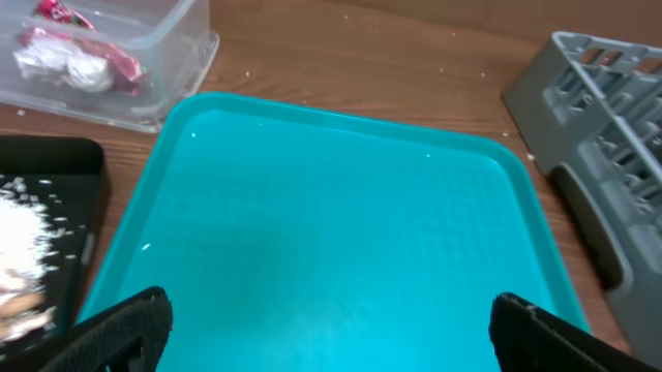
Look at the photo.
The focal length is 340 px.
Now determine: the spot at pixel <269, 89> or the spot at pixel <482, 50>, which is farther from the camera? Answer: The spot at pixel <482, 50>.
Now determine: the spot at pixel <273, 18> or the spot at pixel <551, 157>, which is farther from the camera? Answer: The spot at pixel <273, 18>.
Now determine: the spot at pixel <435, 65> or the spot at pixel <610, 210>, which is farther from the camera? Answer: The spot at pixel <435, 65>.
Less than 0.5 m from the camera: is that where the spot at pixel <192, 218> is? Answer: Yep.
